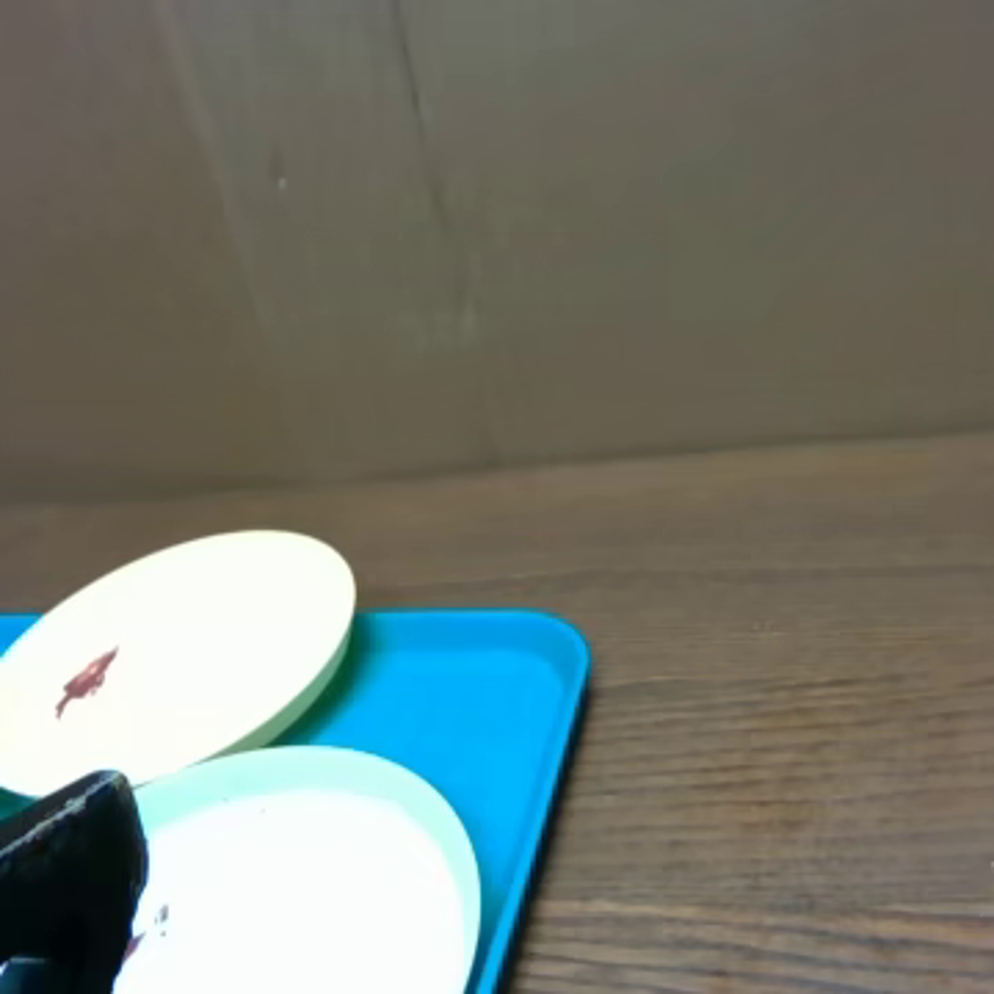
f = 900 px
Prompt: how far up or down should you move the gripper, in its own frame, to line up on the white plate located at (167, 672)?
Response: down by 20.4 cm

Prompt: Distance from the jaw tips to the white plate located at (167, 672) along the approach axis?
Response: 30.8 cm

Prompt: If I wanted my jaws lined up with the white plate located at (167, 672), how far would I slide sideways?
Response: left by 20.9 cm

